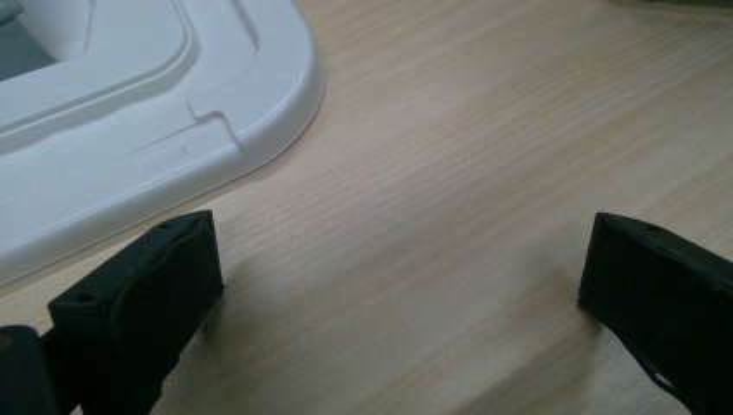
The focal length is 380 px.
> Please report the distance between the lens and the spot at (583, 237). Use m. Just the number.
0.113
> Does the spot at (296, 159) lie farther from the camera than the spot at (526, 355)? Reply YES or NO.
YES
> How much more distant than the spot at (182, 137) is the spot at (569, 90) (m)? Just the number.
0.022
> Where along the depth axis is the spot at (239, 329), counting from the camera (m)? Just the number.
0.101
